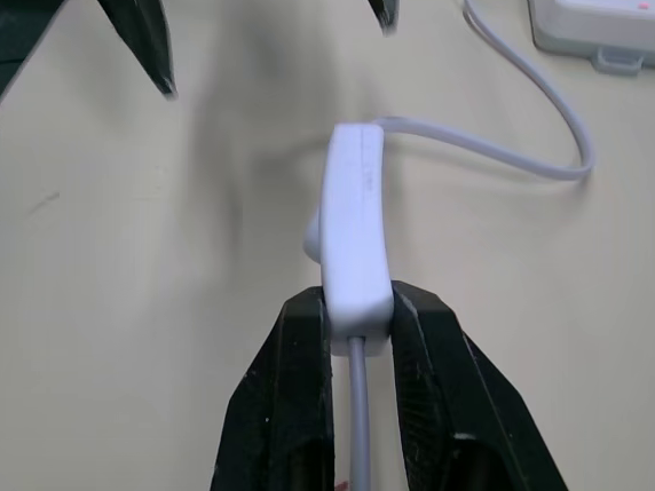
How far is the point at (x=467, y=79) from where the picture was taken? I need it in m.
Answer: 0.241 m
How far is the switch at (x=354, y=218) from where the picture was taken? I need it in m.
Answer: 0.099 m
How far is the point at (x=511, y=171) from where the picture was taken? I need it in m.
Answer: 0.206 m
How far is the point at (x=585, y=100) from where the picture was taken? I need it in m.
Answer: 0.240 m
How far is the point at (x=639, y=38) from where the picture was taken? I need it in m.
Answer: 0.245 m
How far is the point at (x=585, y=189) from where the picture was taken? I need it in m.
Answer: 0.204 m
